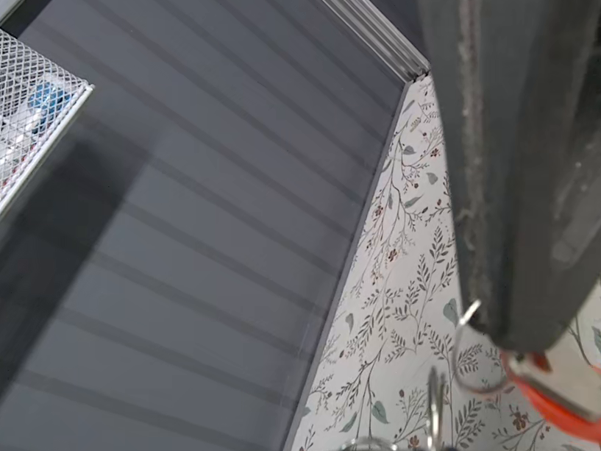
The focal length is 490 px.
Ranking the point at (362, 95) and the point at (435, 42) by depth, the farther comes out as the point at (362, 95).
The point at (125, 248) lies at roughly 59 cm from the camera.
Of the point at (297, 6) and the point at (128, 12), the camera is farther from the point at (297, 6).
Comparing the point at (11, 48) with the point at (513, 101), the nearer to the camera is the point at (513, 101).
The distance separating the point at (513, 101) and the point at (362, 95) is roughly 76 cm.
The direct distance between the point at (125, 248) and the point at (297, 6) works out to 41 cm.
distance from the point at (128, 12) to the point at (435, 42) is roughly 62 cm
